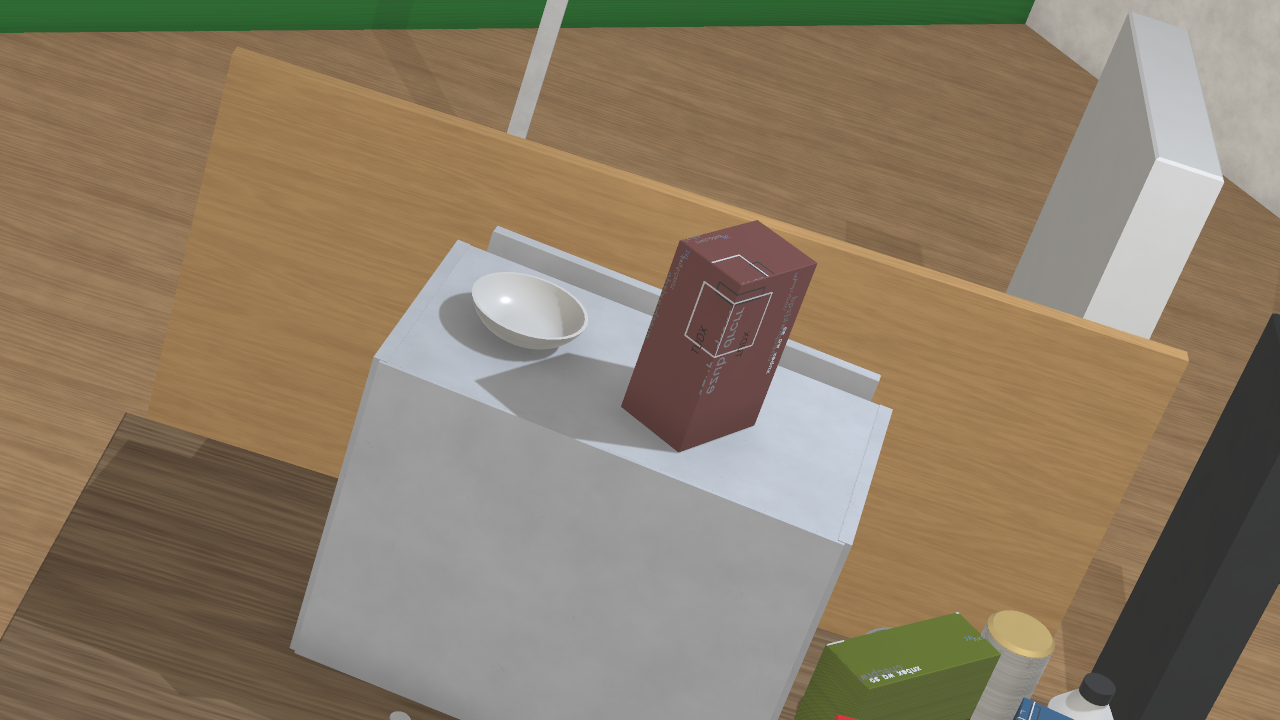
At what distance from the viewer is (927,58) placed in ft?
18.257

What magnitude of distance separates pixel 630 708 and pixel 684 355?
318mm

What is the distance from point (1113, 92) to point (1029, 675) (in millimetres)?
1430

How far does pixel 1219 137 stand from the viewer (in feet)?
18.061

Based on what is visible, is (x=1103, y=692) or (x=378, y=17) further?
(x=378, y=17)

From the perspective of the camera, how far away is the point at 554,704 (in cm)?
209.8

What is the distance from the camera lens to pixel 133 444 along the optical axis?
2.320m

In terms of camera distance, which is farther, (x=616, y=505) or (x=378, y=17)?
(x=378, y=17)

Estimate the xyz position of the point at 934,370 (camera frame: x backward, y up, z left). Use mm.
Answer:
(-2481, -11, -296)

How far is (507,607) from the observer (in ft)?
6.771

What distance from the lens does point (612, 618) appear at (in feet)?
6.707

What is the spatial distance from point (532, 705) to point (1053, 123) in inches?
141.79

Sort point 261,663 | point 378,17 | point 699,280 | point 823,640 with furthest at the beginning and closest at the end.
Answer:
point 378,17
point 823,640
point 261,663
point 699,280

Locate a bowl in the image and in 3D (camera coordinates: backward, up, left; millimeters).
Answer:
(528, 310), at (-2111, 42, 95)

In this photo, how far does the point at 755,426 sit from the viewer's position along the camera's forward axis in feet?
6.801

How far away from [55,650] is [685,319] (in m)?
0.594

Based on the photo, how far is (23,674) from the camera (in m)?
2.014

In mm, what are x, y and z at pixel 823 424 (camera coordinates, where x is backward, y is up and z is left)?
(-2109, -55, -157)
